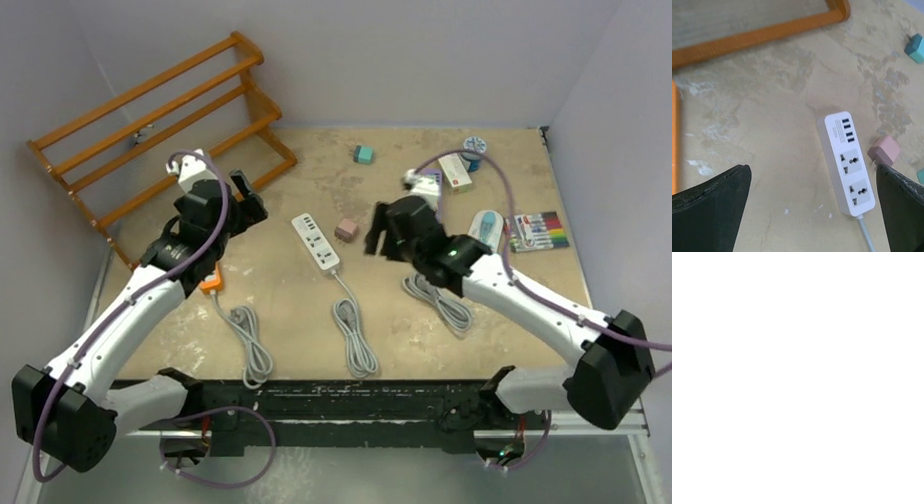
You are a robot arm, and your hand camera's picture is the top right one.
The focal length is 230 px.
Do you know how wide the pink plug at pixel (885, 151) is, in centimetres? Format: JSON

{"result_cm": 5.1}

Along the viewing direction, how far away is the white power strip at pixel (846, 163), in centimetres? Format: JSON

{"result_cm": 35.4}

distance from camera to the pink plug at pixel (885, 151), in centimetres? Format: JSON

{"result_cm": 39.3}

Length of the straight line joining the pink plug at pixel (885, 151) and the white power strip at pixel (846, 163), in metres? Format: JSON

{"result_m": 0.080}

